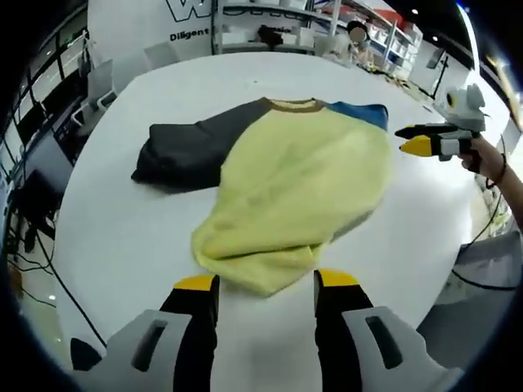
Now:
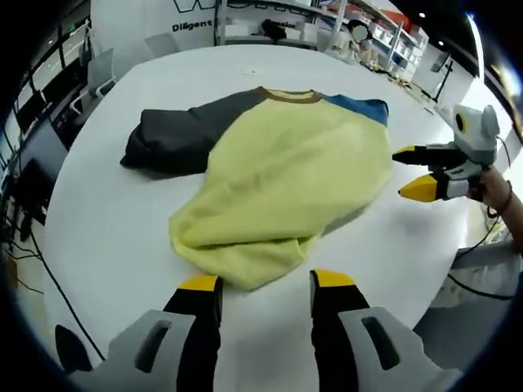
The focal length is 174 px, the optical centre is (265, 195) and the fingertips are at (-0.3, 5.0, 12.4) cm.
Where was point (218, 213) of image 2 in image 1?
[237, 226]
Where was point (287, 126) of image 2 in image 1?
[293, 137]
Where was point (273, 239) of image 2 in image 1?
[286, 247]
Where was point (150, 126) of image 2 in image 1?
[160, 141]
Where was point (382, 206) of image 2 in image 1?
[387, 209]
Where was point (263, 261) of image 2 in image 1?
[278, 267]
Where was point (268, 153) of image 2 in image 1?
[277, 166]
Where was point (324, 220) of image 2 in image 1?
[333, 227]
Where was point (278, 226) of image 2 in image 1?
[291, 235]
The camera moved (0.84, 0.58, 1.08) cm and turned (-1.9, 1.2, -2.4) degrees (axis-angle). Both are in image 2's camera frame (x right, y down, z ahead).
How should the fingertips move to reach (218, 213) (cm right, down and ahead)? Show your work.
Same point in image 1: (237, 226)
Lens distortion: small
Corrected for the turn = (237, 226) rotated by (1.9, -1.2, 2.4) degrees = (232, 219)
Disparity in x = 232 - 218 = 14 px
Pixels from centre = 232 - 265 = -33 px
Depth = (focal length * move right - pixels from centre * move ahead) / disparity = (174 * 0.84 - (-33) * 1.08) / 14 = (146.16 - (-35.64)) / 14 = 181.8 / 14 = 13.0 cm
Right of the camera = (x - centre x) * depth / focal length = (218 - 265) * 13.0 / 174 = -3.5 cm
Down from the camera = (y - centre y) * depth / focal length = (213 - 195) * 13.0 / 174 = 1.3 cm
From the fingertips = (right, down, depth) - fingertips = (-3.5, 1.3, 13.0) - (-0.3, 5.0, 12.4) = (-3.2, -3.7, 0.6) cm
Would the fingertips close on that exact spot? no
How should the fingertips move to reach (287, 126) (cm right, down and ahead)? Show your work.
Same point in image 1: (293, 137)
Lens distortion: small
Corrected for the turn = (293, 137) rotated by (1.9, -1.2, 2.4) degrees = (292, 132)
Disparity in y = 132 - 126 = 6 px, too small to triangulate
Depth by eye ≈ 23.7 cm
Right of the camera ≈ 3.2 cm
Down from the camera ≈ -10.1 cm
From the fingertips = (right, down, depth) - fingertips = (3.2, -10.1, 23.7) - (-0.3, 5.0, 12.4) = (3.5, -15.1, 11.3) cm
Would the fingertips close on that exact spot? no
